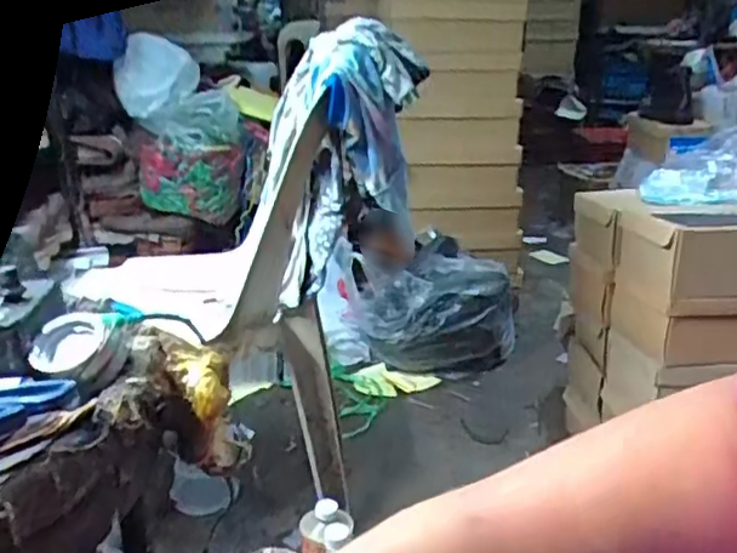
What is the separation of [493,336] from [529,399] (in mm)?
218

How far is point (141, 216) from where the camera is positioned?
5.789 feet

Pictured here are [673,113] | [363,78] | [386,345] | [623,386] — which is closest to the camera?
[363,78]

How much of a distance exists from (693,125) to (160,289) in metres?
1.855

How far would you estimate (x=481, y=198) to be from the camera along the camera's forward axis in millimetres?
1889

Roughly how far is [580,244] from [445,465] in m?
0.496

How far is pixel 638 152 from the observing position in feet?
7.227

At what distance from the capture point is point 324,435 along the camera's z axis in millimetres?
1028

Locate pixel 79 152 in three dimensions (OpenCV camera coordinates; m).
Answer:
(-0.677, -0.291, 1.631)

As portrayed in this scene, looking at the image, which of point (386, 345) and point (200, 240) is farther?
point (200, 240)

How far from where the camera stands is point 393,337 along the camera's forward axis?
1616mm

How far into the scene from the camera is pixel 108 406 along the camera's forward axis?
0.424 metres

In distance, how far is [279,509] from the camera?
1.198 metres

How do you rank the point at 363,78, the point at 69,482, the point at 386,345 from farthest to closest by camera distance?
the point at 386,345 → the point at 363,78 → the point at 69,482

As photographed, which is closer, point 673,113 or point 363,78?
point 363,78

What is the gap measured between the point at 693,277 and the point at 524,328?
875 millimetres

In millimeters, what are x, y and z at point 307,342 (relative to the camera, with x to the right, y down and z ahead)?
(-92, 100, 1049)

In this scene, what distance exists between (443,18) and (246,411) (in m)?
1.039

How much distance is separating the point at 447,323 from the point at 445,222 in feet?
1.457

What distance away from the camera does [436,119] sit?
71.68 inches

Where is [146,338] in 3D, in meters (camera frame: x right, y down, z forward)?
(-0.160, 0.045, 0.502)

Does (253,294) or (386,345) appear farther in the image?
(386,345)

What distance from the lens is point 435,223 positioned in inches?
77.07
